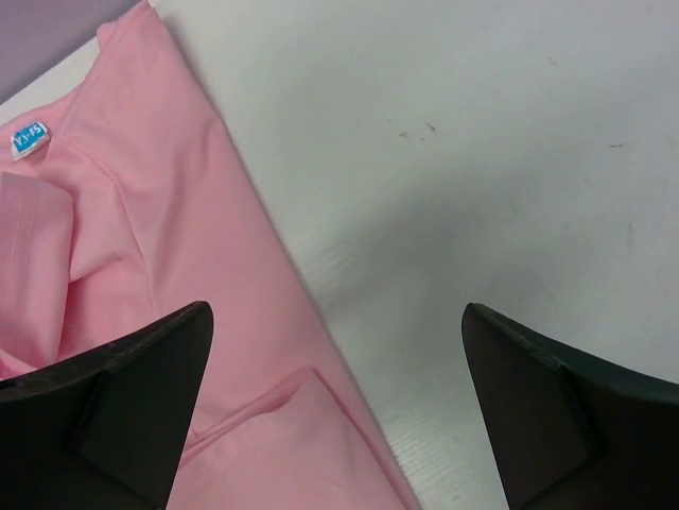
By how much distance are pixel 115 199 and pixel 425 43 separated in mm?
210

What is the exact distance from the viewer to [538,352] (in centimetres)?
9.4

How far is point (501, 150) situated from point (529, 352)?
0.573 feet

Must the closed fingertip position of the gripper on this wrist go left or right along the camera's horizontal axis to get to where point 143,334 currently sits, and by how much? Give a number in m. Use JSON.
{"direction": "left", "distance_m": 0.048}

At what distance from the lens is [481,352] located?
0.127 meters

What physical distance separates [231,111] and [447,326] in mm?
180

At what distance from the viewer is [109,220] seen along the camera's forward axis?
0.254m

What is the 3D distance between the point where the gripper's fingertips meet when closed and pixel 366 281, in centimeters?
9.4

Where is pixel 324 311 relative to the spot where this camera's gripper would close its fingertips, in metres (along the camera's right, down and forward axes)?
(-0.005, 0.015, 0.093)

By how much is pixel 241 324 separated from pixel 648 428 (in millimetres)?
213

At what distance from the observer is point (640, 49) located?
0.778 ft

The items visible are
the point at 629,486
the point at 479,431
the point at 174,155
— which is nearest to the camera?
the point at 629,486

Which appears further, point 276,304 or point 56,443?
point 276,304

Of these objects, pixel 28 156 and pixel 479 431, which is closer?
pixel 479 431

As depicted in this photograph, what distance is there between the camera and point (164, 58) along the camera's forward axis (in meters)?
0.256

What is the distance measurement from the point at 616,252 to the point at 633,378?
0.609ft

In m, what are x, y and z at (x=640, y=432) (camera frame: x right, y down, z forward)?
(0.044, 0.026, 0.060)

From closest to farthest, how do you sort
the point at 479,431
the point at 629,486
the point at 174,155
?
the point at 629,486, the point at 479,431, the point at 174,155

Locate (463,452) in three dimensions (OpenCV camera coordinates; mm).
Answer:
(70, 111, 232)

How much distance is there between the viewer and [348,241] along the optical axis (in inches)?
9.59

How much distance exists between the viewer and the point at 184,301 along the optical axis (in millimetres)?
248

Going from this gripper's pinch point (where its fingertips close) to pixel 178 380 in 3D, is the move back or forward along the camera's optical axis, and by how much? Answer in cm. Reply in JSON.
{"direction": "back", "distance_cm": 3.0}

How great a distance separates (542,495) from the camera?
89mm

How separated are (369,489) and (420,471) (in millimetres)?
30

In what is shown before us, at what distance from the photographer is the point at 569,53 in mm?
240

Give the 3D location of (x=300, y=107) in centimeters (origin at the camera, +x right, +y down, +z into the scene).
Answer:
(-2.2, -8.7, 25.0)
